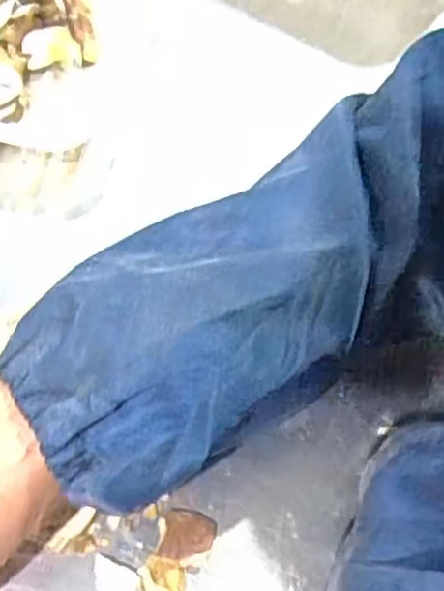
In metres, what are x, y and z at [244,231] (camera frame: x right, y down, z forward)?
(0.008, -0.023, 0.288)

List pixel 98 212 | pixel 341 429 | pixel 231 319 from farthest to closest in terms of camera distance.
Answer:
pixel 98 212 → pixel 341 429 → pixel 231 319

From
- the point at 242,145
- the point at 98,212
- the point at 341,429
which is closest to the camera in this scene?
the point at 341,429

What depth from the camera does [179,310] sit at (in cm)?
26.3

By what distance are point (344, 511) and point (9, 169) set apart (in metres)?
0.258

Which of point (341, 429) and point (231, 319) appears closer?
point (231, 319)

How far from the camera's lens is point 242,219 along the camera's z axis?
0.960 feet

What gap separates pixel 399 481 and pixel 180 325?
9.5 cm

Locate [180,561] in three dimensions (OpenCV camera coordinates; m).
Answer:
(-0.018, 0.117, 0.324)

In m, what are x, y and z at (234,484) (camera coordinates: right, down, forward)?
(0.006, 0.088, 0.349)

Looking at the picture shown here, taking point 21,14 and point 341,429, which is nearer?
point 341,429

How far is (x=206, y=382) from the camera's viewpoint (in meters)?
0.264

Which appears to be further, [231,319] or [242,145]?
[242,145]

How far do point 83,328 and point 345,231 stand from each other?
0.100 metres

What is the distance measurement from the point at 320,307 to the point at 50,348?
9.9 cm

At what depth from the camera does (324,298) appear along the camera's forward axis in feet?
0.924

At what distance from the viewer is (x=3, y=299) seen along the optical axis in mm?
388

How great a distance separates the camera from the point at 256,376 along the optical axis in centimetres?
27.2

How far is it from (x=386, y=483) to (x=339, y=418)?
0.309ft

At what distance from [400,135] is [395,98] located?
18 millimetres

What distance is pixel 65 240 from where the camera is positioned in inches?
15.83

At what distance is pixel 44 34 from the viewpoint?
1.468 ft

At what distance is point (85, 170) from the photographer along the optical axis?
414mm
